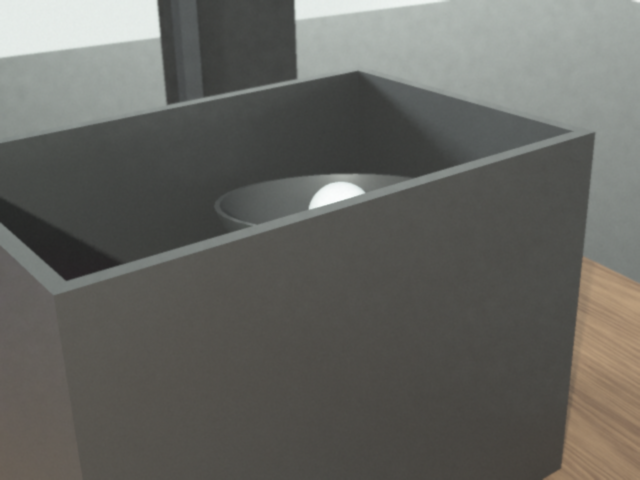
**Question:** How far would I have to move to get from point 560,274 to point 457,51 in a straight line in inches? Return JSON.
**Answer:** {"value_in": 163.4}

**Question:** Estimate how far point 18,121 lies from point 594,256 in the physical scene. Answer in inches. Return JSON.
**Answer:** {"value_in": 90.5}

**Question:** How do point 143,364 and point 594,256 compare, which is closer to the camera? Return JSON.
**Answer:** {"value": "point 143,364"}

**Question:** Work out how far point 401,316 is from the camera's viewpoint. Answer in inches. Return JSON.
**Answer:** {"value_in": 17.4}

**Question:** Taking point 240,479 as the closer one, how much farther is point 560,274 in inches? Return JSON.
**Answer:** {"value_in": 3.9}

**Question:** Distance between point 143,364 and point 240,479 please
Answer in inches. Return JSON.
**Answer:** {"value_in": 3.3}

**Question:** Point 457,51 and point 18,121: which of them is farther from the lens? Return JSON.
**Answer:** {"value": "point 457,51"}

